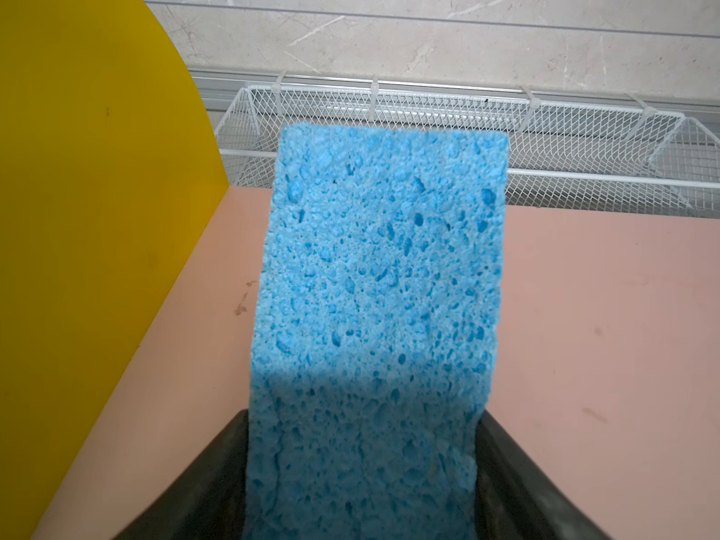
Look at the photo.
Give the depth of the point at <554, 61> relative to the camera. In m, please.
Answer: The point at <554, 61> is at a depth of 0.282 metres.
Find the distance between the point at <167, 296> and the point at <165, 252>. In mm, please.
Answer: The actual distance between the point at <167, 296> and the point at <165, 252> is close to 20 millimetres.
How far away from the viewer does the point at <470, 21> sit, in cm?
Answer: In this image, the depth of the point at <470, 21> is roughly 26.4 centimetres.
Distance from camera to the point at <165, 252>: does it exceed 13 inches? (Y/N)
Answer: N
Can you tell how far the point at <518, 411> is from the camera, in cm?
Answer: From the viewpoint of this photo, the point at <518, 411> is 12.0 centimetres away.
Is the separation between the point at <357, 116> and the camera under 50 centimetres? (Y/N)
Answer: Y
